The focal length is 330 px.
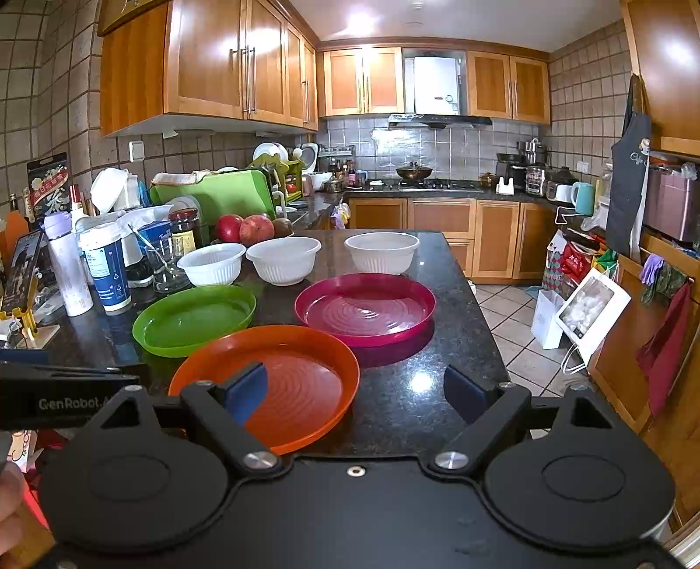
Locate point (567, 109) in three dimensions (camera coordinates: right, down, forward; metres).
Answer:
(1.785, -1.526, 2.049)

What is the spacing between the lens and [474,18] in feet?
5.626

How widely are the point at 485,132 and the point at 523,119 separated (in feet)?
1.496

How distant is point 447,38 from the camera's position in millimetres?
2176

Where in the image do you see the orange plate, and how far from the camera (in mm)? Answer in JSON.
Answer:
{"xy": [302, 372], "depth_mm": 321}

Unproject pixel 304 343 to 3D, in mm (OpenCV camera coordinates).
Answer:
(-59, 62, 356)

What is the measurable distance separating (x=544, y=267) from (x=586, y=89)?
1677mm

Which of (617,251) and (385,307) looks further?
(617,251)

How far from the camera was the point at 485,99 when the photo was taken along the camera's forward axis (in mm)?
2399

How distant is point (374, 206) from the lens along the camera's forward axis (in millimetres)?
2690

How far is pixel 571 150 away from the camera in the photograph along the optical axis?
2.129 m

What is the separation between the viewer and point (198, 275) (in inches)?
19.26

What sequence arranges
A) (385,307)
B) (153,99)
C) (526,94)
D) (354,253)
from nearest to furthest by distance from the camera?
(385,307), (354,253), (153,99), (526,94)

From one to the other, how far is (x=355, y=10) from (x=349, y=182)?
1.535 meters

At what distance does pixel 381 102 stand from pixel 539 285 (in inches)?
88.11

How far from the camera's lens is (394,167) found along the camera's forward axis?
309.9cm

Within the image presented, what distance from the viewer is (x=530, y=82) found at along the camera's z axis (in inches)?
88.39

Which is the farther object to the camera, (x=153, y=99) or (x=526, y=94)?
(x=526, y=94)

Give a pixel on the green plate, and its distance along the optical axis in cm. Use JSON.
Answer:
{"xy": [193, 320], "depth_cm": 43.1}

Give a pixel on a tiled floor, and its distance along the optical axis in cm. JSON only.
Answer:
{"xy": [516, 333], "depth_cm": 211.3}
